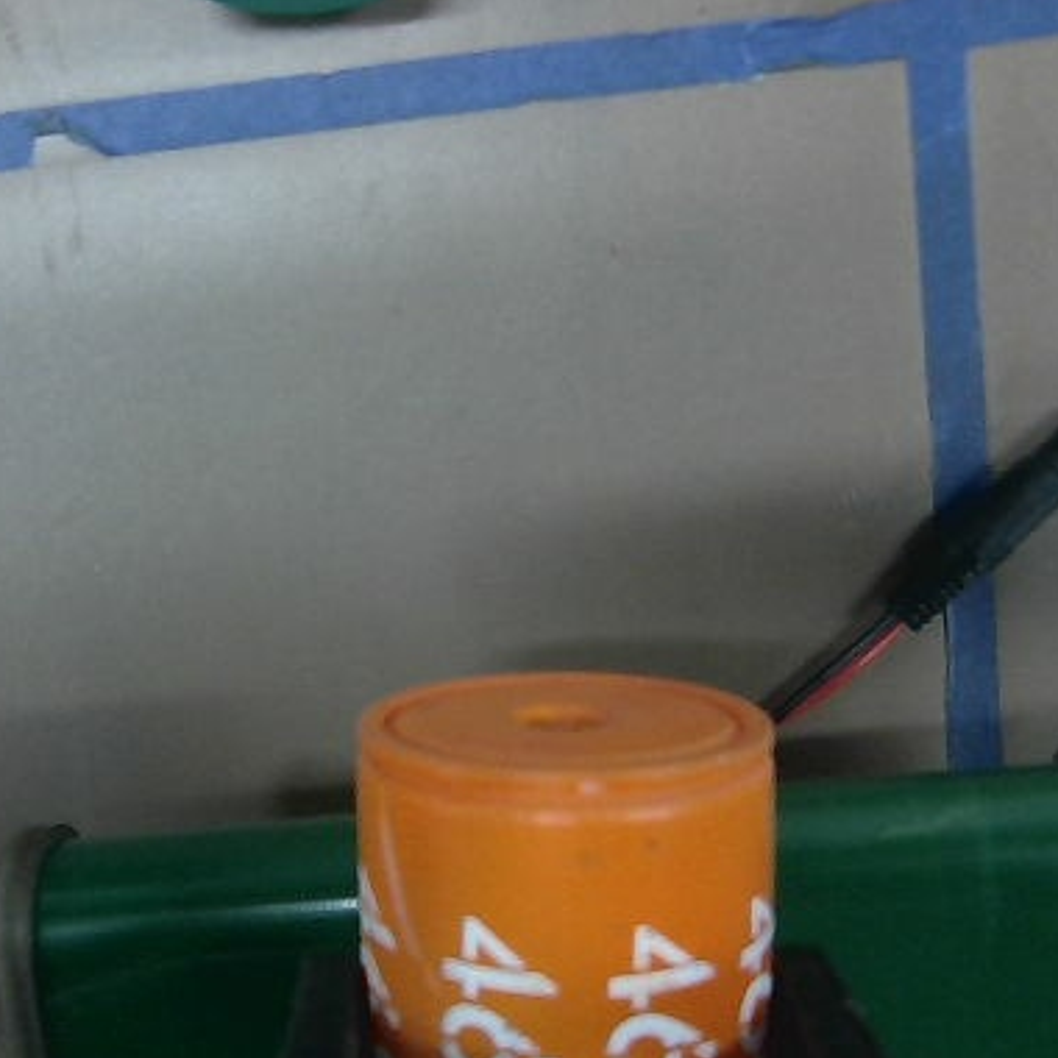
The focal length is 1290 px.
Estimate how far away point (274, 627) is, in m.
0.25
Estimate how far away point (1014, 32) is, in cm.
22.3
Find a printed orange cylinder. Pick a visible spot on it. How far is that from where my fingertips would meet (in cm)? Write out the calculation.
Where the fingertips would meet: at (559, 1022), depth ≈ 16.0 cm
Printed orange cylinder: at (566, 831), depth ≈ 12.5 cm
Ahead = object depth - fingertip depth = 12.5 - 16.0 = -3.5 cm
Right of the fingertips ≈ -0.2 cm
Down from the fingertips ≈ -3.1 cm
Total distance = √(ahead² + right² + down²) = √((-3.5)² + (-0.2)² + (-3.1)²) = 4.7 cm
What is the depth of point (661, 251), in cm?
23.2
